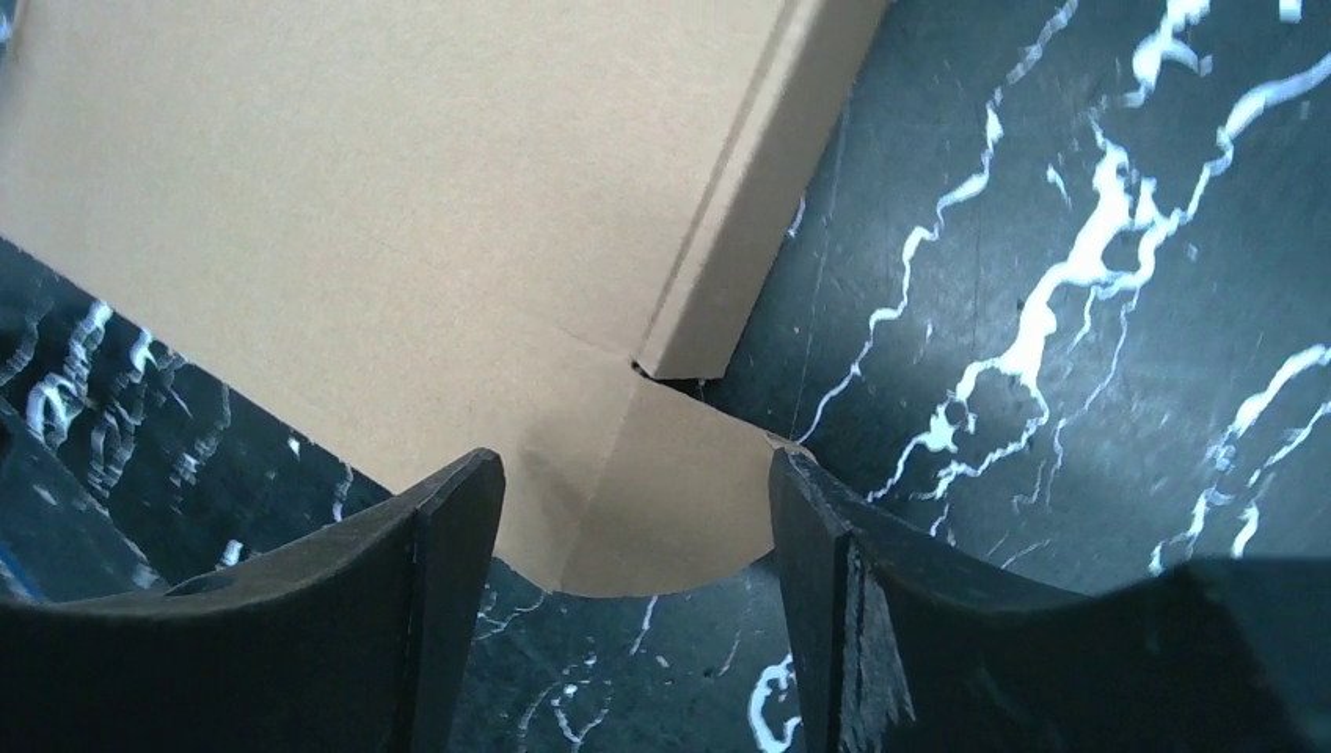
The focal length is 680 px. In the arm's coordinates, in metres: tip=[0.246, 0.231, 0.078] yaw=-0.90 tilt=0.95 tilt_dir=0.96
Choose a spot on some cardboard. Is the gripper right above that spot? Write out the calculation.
Cardboard: at (432, 204)
Where the gripper would land: (643, 461)
Error right in the image ≈ -0.054 m
Error up in the image ≈ 0.064 m
Image right, in the arm's axes = (cos(yaw), sin(yaw)) = (cos(-0.90), sin(-0.90)) = (0.622, -0.783)
Image up, in the arm's axes = (-sin(yaw), cos(yaw)) = (0.783, 0.622)
Move = error right × image right + error up × image up = -0.054 × (0.622, -0.783) + 0.064 × (0.783, 0.622) = (0.017, 0.082) m
Target = tip + move = (0.246, 0.231) + (0.017, 0.082) = (0.263, 0.313) m
Length of the move = √(0.017² + 0.082²) = 0.084 m
Lined up (within 0.02 m)? 0.084 ≥ 0.02, so no
